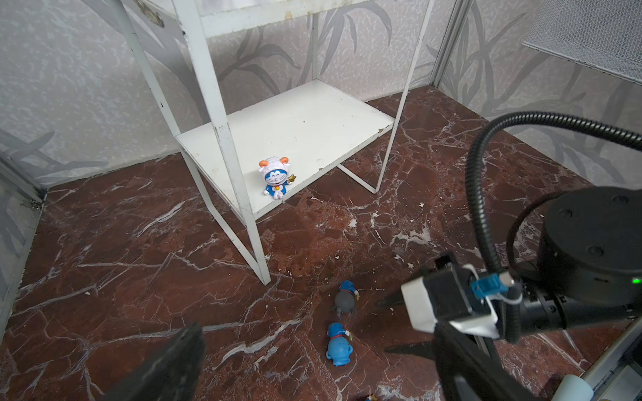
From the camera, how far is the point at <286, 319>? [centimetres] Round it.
35 centimetres or so.
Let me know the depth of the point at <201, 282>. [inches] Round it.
Depth: 15 inches.
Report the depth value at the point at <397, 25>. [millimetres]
The camera is 698 millimetres from the point at <397, 25>.
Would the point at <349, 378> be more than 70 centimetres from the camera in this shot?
no
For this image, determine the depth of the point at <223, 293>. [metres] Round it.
I'd say 0.37 metres.
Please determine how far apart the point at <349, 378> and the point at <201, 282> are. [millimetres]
roughly 262 millimetres
